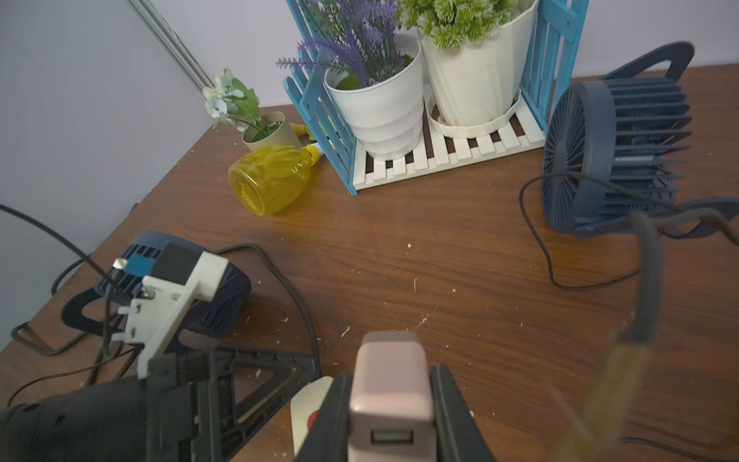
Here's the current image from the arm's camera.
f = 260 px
How far from the camera would you say the pale pink block adapter located at (387, 363) is (m)? It's roughly 0.085 m from the lens.
What depth does the camera see pixel (262, 330) at (m)? Around 0.336 m.
Compare the depth of pixel (528, 353) and pixel (439, 197). Which is farther? It's pixel (439, 197).
Depth estimate for pixel (238, 244), please. Measure in m. Somewhere near 0.445 m.
Pixel (542, 352) is how far from the camera (m)? Estimated at 0.222 m.
